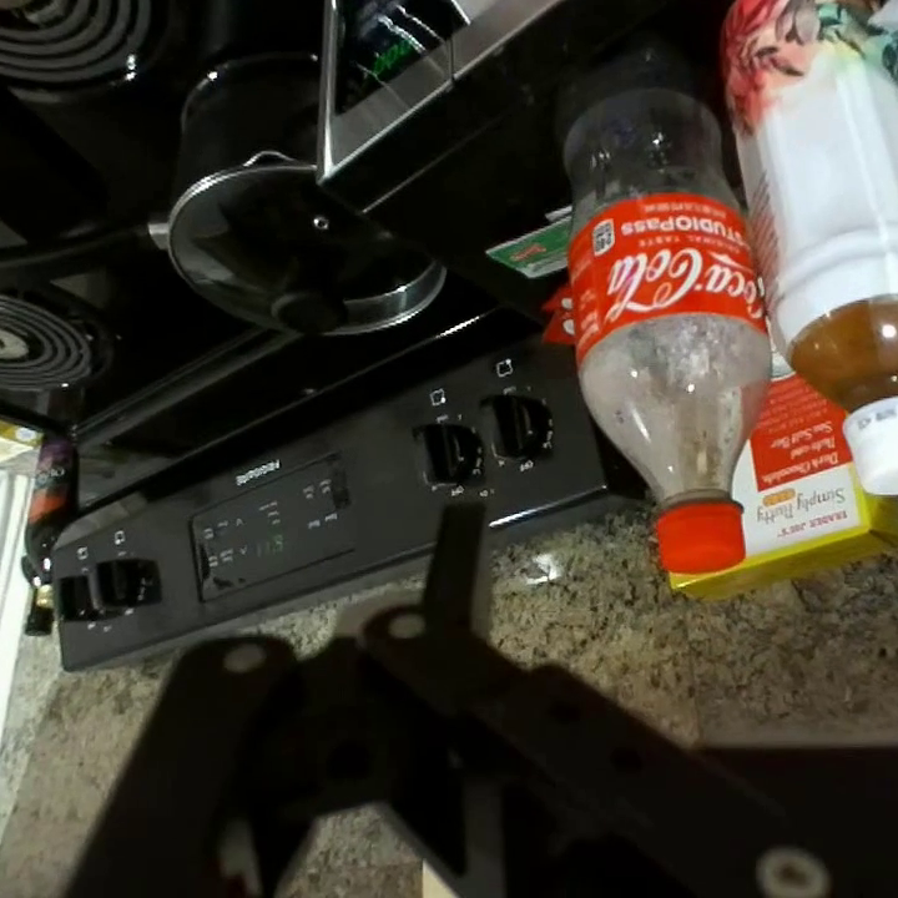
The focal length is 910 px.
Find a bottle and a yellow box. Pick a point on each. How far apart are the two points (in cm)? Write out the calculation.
Bottle: pixel (669, 303), depth ≈ 31.6 cm
Yellow box: pixel (818, 525), depth ≈ 51.7 cm
Offset across the image ≈ 14.1 cm
Depth offset = 51.7 − 31.6 = 20.1 cm
Straight-line distance = √(offset across the image² + depth offset²) = √(14.1² + 20.1²) = 24.6 cm
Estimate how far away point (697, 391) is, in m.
0.313
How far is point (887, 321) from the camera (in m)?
0.293
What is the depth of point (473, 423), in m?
0.764
